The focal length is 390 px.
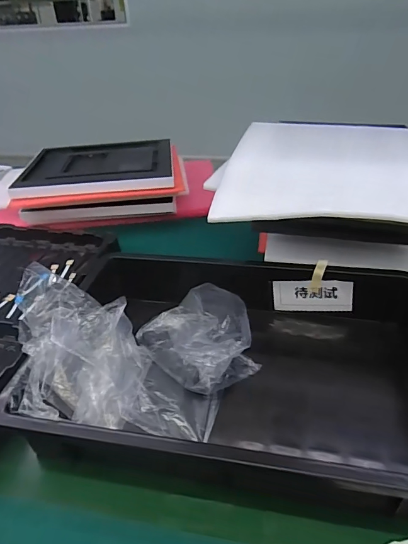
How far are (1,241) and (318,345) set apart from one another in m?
0.563

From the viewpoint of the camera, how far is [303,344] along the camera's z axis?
1.783 ft

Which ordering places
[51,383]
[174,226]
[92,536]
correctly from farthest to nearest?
[174,226] → [51,383] → [92,536]

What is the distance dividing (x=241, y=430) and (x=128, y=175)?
50.6 centimetres

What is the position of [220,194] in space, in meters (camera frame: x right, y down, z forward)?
(0.021, -0.097, 0.489)

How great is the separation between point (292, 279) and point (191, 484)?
28.7 cm

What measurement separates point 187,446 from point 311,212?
10.82 inches

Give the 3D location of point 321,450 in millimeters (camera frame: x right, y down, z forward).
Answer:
(119, 181, 395)

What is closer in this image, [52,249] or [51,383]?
[51,383]

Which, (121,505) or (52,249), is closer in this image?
(121,505)

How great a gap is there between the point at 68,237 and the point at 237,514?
0.513 meters

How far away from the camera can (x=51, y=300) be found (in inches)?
17.52

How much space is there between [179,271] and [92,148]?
43.5cm

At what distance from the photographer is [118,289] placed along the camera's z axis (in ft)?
1.894

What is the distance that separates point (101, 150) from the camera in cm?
86.4

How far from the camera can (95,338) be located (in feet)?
1.409

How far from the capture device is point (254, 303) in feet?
1.890

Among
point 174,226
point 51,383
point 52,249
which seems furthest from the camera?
point 174,226

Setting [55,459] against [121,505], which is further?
[55,459]

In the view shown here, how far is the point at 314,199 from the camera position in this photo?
44.7cm

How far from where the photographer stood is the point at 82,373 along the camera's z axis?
413 millimetres

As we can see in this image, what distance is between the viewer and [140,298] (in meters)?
0.599

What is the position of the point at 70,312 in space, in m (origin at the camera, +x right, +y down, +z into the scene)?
(-0.153, 0.047, 0.449)
